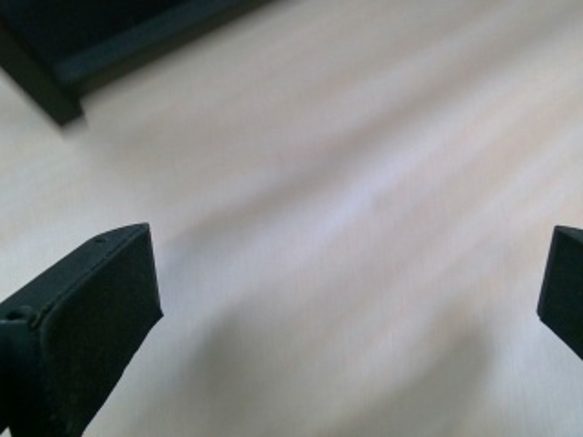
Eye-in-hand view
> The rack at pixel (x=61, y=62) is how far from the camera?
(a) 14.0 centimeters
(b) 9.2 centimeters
(a) 14.0 centimeters
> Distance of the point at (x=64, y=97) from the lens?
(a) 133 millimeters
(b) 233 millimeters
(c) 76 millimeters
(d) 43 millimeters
(a) 133 millimeters
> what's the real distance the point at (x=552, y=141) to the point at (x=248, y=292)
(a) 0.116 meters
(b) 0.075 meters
(a) 0.116 meters
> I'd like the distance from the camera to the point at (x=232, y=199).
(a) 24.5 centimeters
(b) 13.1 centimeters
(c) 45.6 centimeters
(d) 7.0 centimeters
(b) 13.1 centimeters
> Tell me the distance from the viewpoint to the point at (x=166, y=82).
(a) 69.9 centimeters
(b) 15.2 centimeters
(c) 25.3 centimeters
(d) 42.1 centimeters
(b) 15.2 centimeters
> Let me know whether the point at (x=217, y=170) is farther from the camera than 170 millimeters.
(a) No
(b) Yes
(a) No
